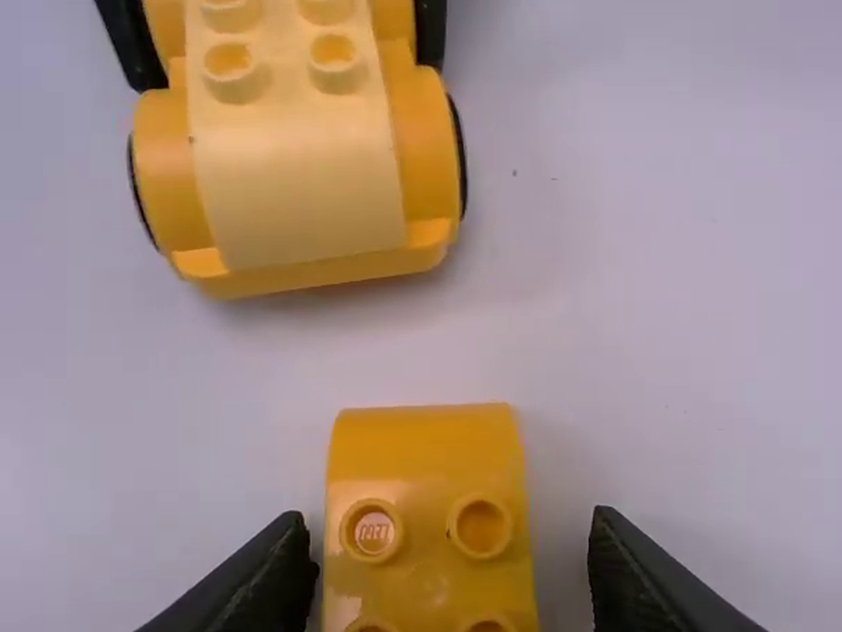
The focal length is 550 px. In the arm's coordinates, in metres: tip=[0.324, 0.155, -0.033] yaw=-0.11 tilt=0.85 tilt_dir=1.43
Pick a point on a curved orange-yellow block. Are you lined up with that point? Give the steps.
Curved orange-yellow block: pixel (429, 558)
Going straight down, the gripper lands at: (451, 540)
Gap right in the image ≈ -0.004 m
Gap up in the image ≈ -0.003 m
Image right, in the arm's axes = (cos(yaw), sin(yaw)) = (cos(-0.11), sin(-0.11)) = (0.994, -0.110)
Image up, in the arm's axes = (-sin(yaw), cos(yaw)) = (0.110, 0.994)
Move = gap right × image right + gap up × image up = -0.004 × (0.994, -0.110) + (-0.003) × (0.110, 0.994) = (-0.004, -0.003) m
New position = tip + move = (0.324, 0.155) + (-0.004, -0.003) = (0.320, 0.152) m
Distance to move = √((-0.004)² + (-0.003)²) = 0.005 m
Lined up (within 0.02 m)? 0.005 < 0.02, so yes
